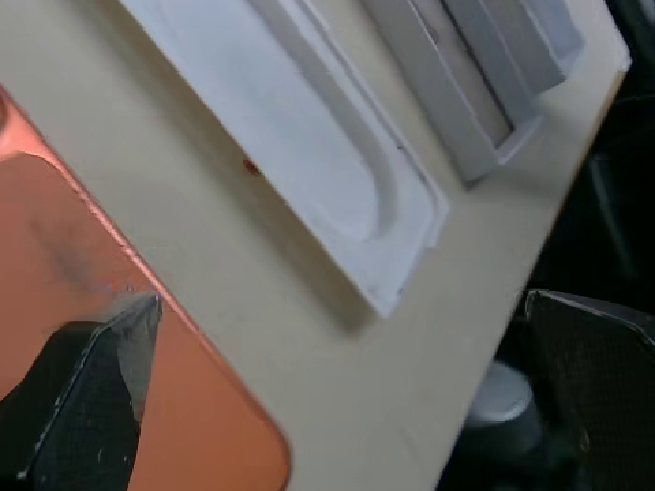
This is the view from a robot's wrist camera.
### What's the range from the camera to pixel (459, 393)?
roughly 8.6 in

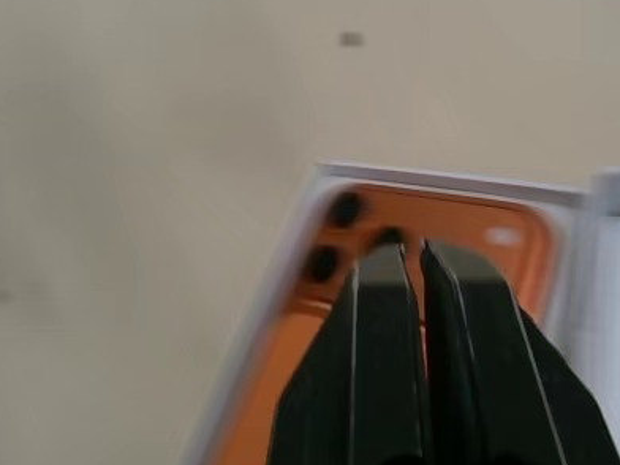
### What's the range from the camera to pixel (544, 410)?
roughly 2.4 in

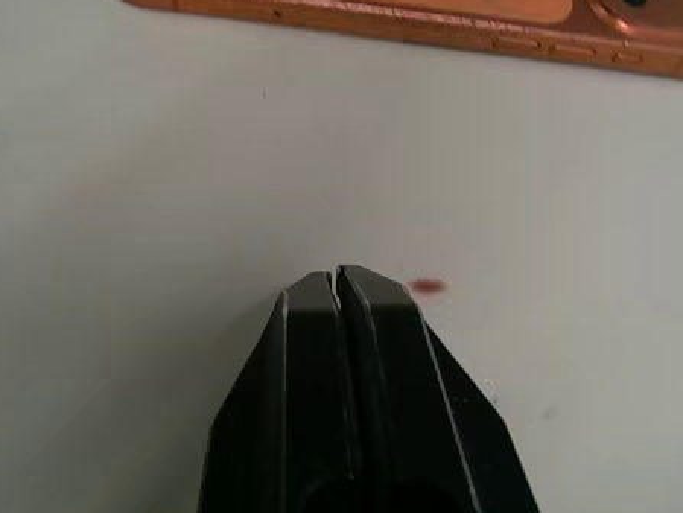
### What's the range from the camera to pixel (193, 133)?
roughly 4.6 in

